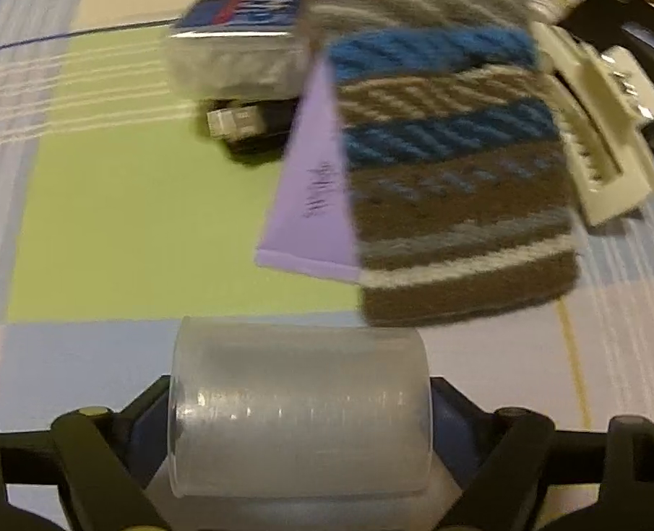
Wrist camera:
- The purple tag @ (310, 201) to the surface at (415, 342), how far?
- My estimate is 7.4 centimeters.
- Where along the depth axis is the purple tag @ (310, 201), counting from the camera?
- The purple tag @ (310, 201) sits about 19.7 centimeters away.
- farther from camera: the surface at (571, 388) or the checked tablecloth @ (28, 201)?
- My answer is the checked tablecloth @ (28, 201).
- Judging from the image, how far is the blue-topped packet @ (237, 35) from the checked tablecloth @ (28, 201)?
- Straight line: 11.8 centimeters.
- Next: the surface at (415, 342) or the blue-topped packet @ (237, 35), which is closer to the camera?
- The surface at (415, 342), by the look of it.
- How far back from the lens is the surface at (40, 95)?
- About 24.1 centimeters.
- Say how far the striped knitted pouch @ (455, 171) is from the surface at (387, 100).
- It's about 3.5 centimeters.
